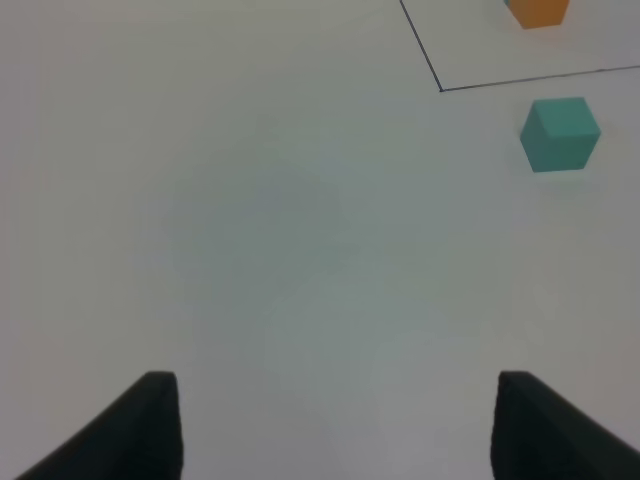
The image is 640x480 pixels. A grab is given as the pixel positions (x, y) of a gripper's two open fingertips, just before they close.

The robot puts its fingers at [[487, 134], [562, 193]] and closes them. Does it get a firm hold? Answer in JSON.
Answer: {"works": false, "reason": "slips"}

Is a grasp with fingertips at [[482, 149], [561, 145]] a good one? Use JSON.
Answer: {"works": false, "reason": "finger_hits_object"}

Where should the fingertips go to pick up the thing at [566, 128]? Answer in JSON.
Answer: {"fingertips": [[524, 114], [599, 170]]}

